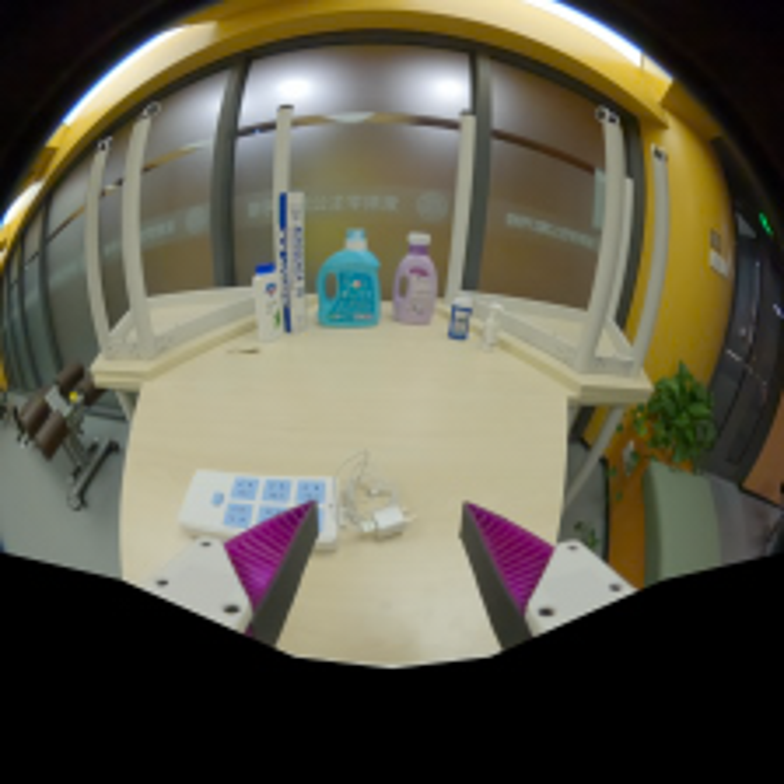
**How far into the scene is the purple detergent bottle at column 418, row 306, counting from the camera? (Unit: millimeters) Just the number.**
874

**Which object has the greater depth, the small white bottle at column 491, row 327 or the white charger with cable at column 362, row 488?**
small white bottle

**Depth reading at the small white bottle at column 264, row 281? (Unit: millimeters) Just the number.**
681

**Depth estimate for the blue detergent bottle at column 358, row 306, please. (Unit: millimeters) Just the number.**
836

